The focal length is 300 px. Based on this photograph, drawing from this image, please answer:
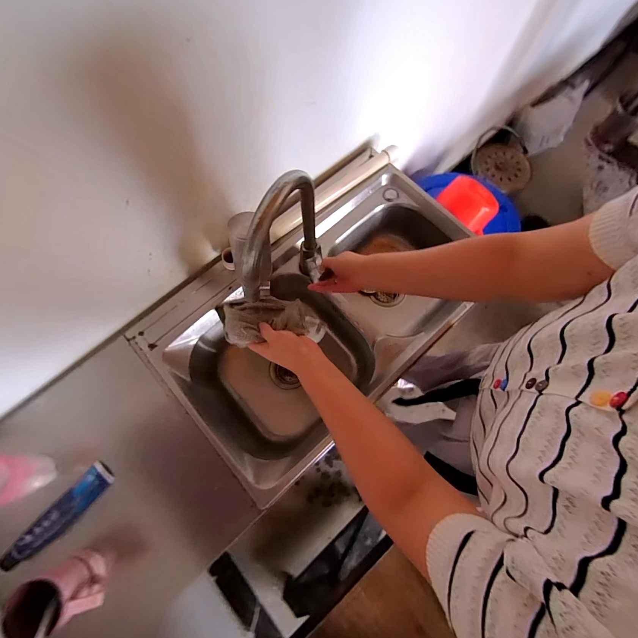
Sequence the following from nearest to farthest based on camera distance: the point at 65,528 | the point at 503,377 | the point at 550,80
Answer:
the point at 503,377, the point at 65,528, the point at 550,80

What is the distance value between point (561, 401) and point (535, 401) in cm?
2.4

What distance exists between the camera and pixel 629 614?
138 mm

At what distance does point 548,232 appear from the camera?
0.35 meters

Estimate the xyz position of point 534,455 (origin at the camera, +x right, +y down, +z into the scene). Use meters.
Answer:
(0.165, 0.105, 0.228)

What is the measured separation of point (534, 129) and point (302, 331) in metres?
1.77

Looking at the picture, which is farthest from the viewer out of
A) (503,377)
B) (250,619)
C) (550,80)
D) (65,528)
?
(550,80)

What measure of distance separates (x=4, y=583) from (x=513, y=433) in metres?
0.88

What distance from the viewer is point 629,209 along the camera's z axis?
0.24 m

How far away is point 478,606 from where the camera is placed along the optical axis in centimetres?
19.6

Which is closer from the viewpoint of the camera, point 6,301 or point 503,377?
point 503,377

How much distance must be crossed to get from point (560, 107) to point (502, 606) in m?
2.08

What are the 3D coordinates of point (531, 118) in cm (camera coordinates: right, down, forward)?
(105.5, -99.1, 147.3)

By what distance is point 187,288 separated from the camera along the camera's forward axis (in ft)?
2.27

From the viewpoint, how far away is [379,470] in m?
0.35

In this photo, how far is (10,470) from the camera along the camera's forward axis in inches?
20.22

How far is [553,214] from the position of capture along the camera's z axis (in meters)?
1.90

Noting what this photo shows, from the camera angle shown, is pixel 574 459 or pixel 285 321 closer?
pixel 574 459

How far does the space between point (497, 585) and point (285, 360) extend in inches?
12.54

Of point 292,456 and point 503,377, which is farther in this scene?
point 292,456

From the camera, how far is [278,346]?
0.45m

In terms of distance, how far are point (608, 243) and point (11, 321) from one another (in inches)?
36.22

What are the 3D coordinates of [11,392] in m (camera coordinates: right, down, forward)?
(-0.631, 0.151, 0.610)
